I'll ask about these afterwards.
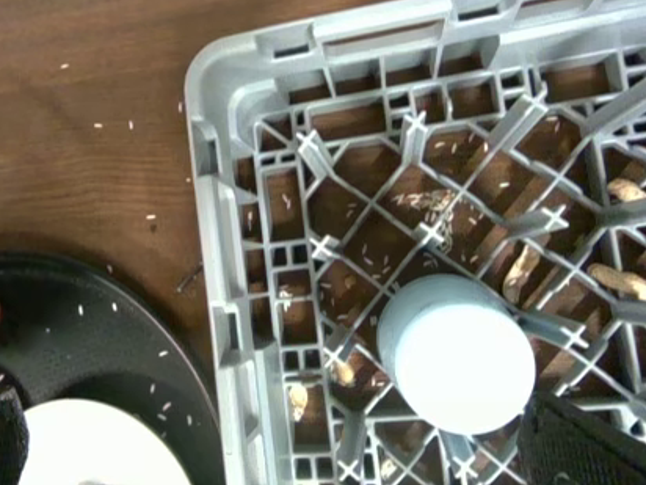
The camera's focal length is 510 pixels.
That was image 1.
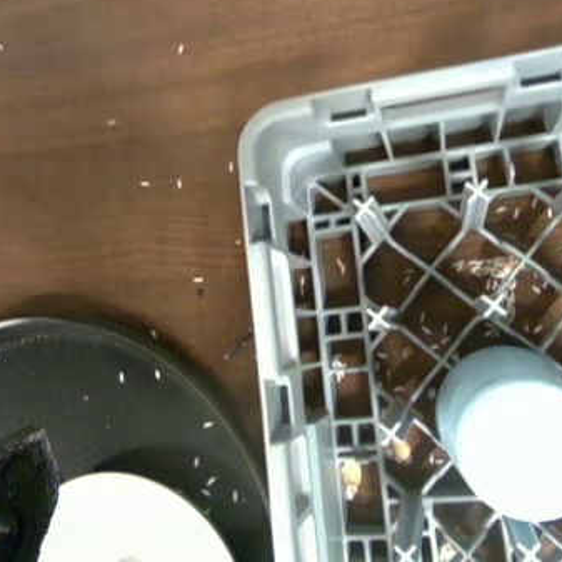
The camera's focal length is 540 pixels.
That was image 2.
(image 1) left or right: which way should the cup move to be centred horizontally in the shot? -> Left
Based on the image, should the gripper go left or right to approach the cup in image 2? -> Right
